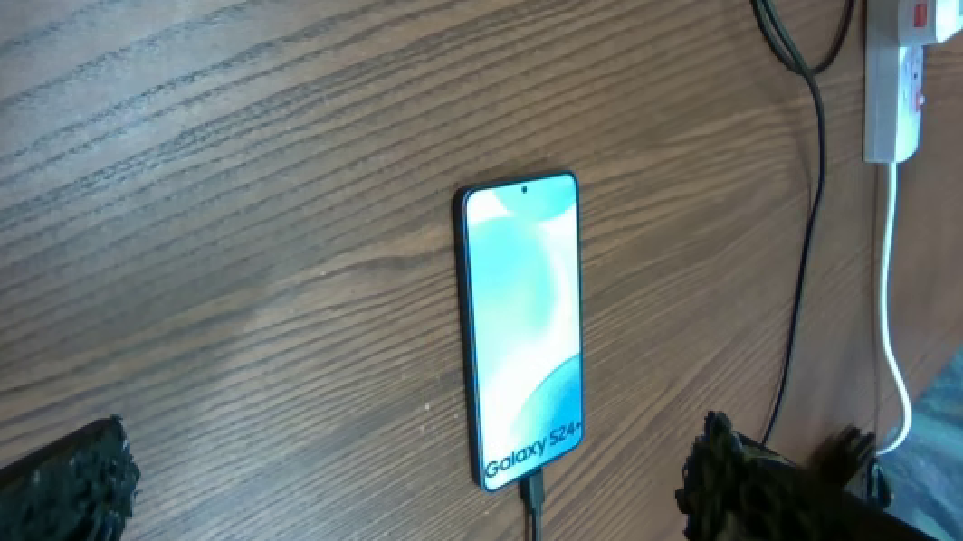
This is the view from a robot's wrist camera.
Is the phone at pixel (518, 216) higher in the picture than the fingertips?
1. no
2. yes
2.
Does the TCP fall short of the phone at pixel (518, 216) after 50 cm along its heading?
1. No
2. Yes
1.
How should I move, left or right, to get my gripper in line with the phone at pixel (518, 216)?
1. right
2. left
1.
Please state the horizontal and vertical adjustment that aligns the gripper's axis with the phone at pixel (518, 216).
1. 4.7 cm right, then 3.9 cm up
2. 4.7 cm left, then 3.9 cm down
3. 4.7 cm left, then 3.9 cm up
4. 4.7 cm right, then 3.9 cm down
4.
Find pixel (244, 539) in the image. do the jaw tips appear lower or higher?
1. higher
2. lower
1.
